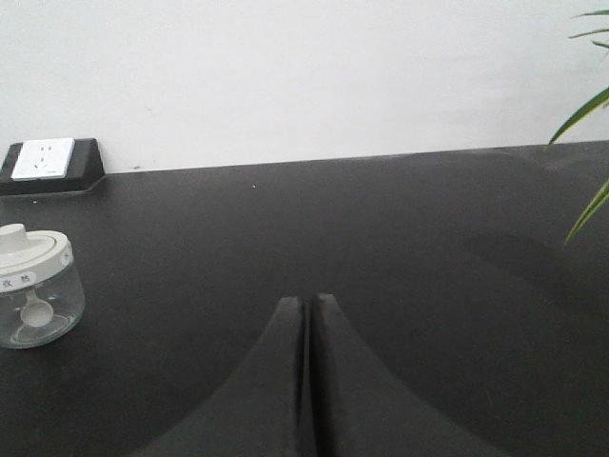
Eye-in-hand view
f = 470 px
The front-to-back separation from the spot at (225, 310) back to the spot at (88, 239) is 167 mm.
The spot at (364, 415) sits 69 mm from the camera.
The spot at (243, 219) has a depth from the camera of 643 mm.
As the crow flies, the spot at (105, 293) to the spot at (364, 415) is 472 mm.
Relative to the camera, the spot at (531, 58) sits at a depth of 830 mm.
